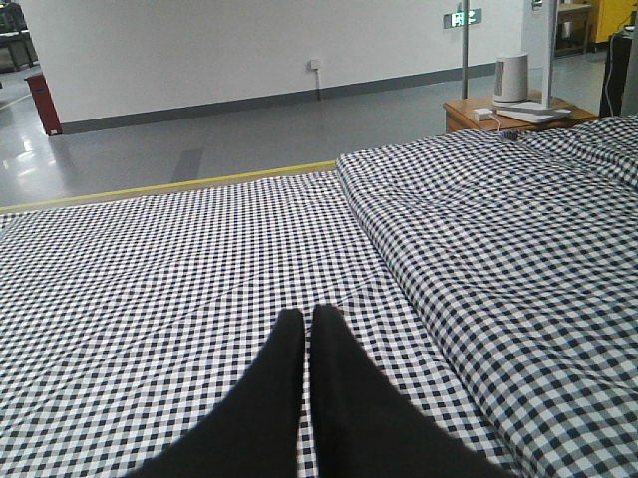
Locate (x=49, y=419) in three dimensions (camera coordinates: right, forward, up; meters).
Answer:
(-0.372, 0.717, -0.289)

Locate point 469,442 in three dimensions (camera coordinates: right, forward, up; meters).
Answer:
(0.196, 0.606, -0.272)

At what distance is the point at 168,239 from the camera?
1219mm

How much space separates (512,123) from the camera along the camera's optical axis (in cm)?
171.7

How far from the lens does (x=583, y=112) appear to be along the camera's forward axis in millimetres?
1750

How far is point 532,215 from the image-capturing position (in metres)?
0.94

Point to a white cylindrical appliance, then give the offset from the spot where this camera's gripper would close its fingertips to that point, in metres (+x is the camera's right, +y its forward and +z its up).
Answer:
(510,78), offset (0.772, 1.770, 0.568)

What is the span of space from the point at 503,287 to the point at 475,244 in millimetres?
135

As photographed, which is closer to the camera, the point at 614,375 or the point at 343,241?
the point at 614,375

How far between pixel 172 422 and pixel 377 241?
531 millimetres

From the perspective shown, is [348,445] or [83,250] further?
[83,250]

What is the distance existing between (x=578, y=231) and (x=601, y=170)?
403mm

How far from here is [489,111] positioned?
181.7 cm

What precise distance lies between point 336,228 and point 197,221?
15.05 inches

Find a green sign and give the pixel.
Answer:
[462, 17]

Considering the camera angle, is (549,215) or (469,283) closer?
(469,283)

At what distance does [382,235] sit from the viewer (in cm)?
102.1

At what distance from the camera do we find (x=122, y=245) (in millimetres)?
1221

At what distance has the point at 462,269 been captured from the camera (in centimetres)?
82.3
